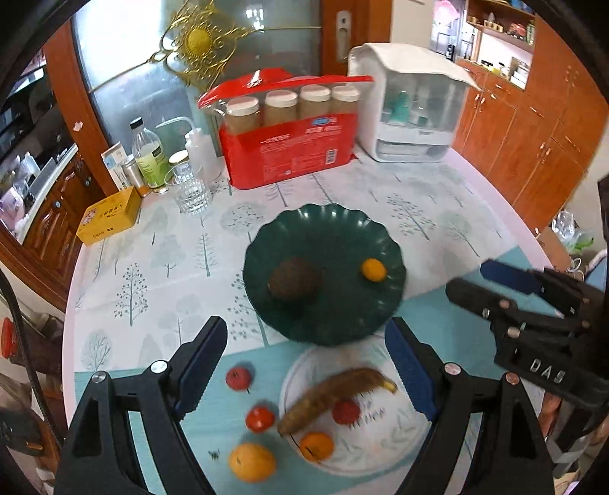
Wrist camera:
If I'm looking through this camera, how far away is the point at (310, 224), in metres? Just the number. -> 0.401
What's the camera's distance to the point at (406, 269), in metres? Just the number. -> 0.362
What's the depth to the tree-print cloth near (145, 267), in metres? Just the number. -> 0.373
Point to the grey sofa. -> not in view
Which has the lower depth value, the point at (394, 305) or the white printed plate? -> white printed plate
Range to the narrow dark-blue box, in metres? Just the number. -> not found
What is the depth value of the dark green scalloped plastic dish, in metres? Just the number. -> 0.399
what is distance between the browned banana near (335, 396) and the point at (236, 262)
Give it in metres. Just the number. -> 0.254
